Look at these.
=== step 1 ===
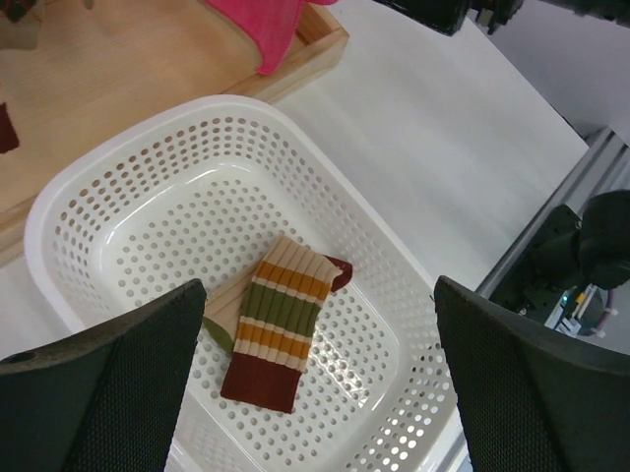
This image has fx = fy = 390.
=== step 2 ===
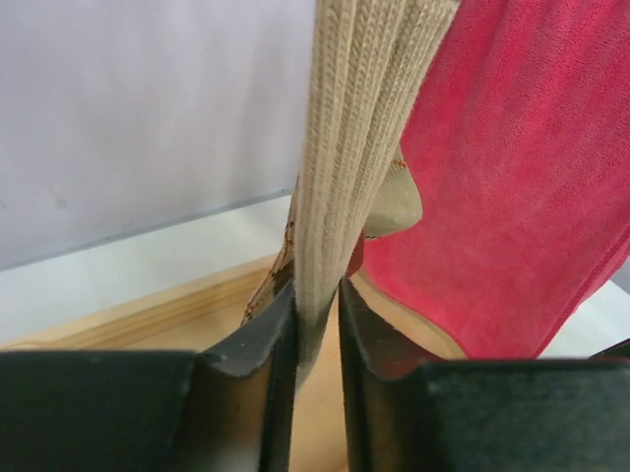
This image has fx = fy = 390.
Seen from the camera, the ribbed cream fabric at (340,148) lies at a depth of 90 mm.
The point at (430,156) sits 340 mm from the camera.
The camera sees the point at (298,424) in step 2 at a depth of 358 mm.
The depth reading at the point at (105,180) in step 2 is 439 mm.
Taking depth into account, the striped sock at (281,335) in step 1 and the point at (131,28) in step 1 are 375 mm apart.
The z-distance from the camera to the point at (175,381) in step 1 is 118 mm.
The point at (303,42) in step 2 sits 468 mm from the camera.
